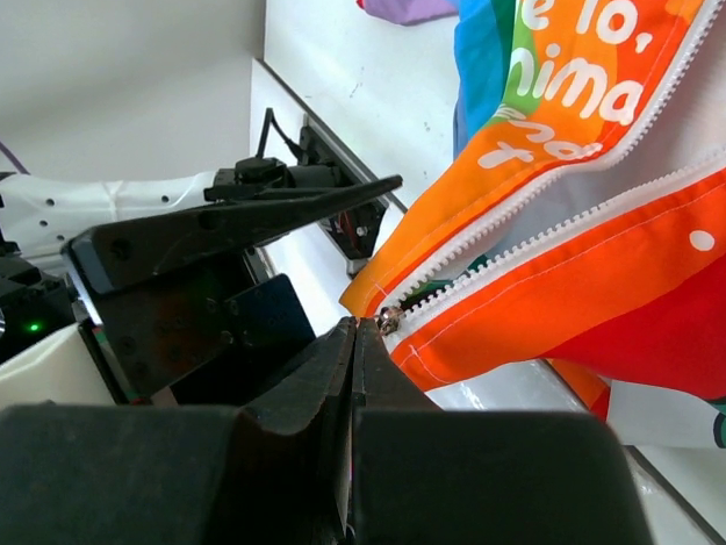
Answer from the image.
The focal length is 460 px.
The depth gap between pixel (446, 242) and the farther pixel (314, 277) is 51.3 cm.
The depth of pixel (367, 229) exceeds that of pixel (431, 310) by 34.7 cm.
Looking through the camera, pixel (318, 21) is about 51.6 cm away.
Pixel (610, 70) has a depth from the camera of 21.6 cm.
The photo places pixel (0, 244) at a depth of 42.2 cm.
